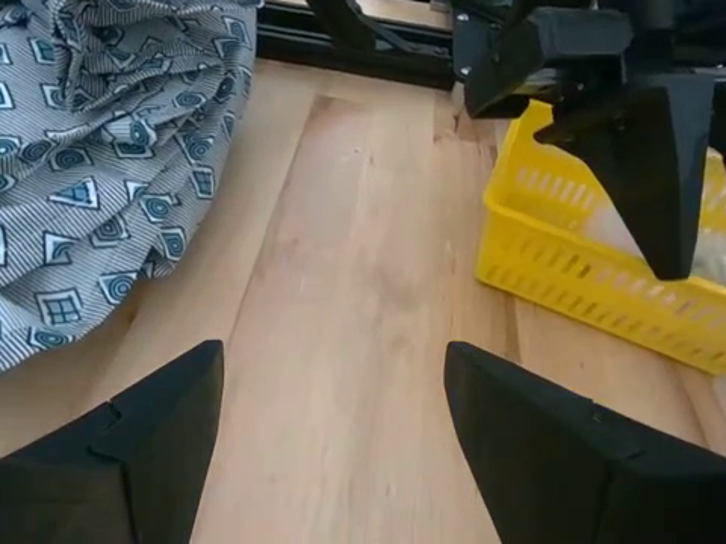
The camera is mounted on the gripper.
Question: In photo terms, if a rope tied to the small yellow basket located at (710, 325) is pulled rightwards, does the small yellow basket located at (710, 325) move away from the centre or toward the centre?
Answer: away from the centre

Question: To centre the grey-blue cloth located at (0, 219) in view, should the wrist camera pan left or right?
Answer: left

